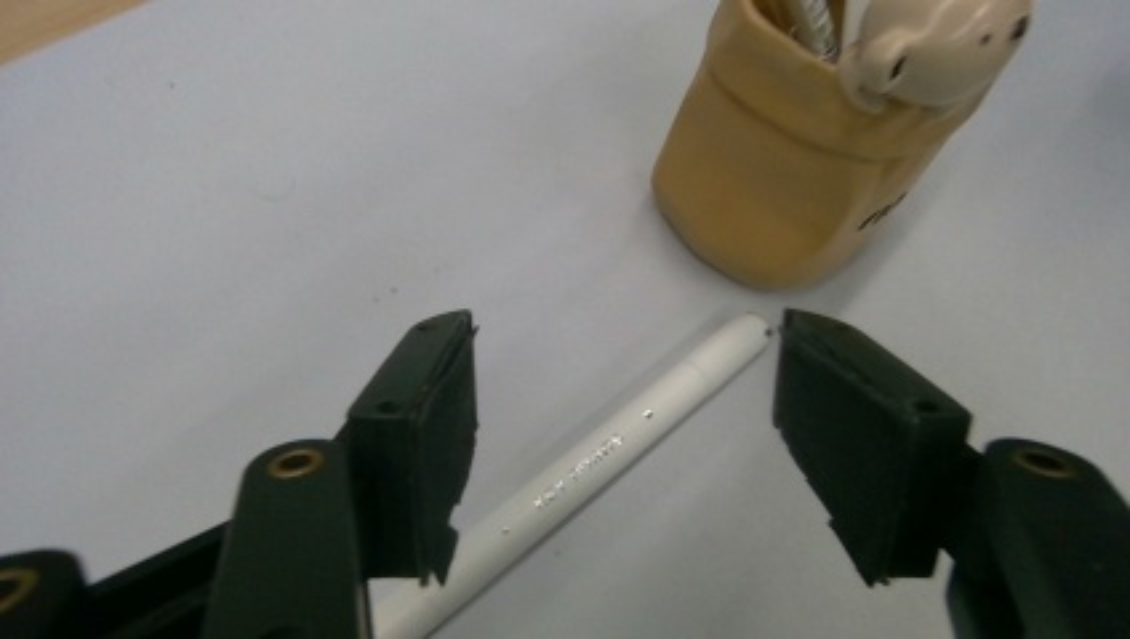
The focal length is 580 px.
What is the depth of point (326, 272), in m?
0.18
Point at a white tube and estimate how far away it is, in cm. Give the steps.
Pixel: (414, 608)
Endpoints: (557, 462), (587, 499)
Size in the image = √((587 − 557)² + (499 − 462)²) = 48 px
Real size ≈ 1.2 cm
Depth = focal length × real size / size in the image = 580 × 1.2 / 48 = 14.5 cm
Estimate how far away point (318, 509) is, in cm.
5.9
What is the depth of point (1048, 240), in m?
0.20
